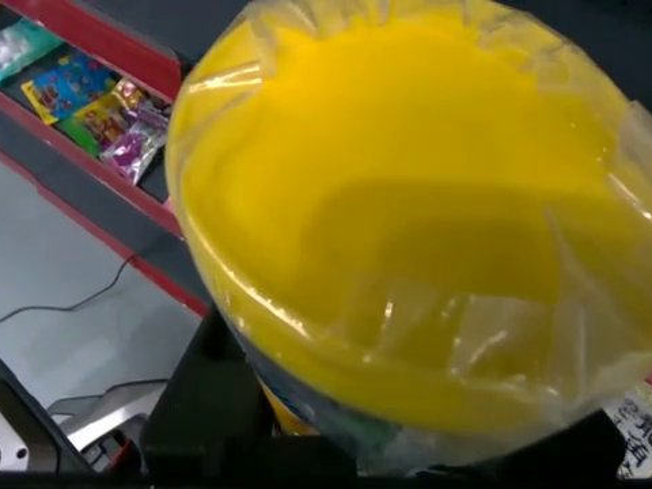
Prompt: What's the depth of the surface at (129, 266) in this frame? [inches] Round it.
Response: 50

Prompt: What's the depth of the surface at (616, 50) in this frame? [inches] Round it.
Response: 16

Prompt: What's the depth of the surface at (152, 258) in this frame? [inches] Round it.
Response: 47

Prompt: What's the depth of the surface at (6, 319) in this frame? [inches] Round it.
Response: 49

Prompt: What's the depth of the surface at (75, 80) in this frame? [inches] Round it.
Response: 36

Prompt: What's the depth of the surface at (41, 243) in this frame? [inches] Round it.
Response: 52

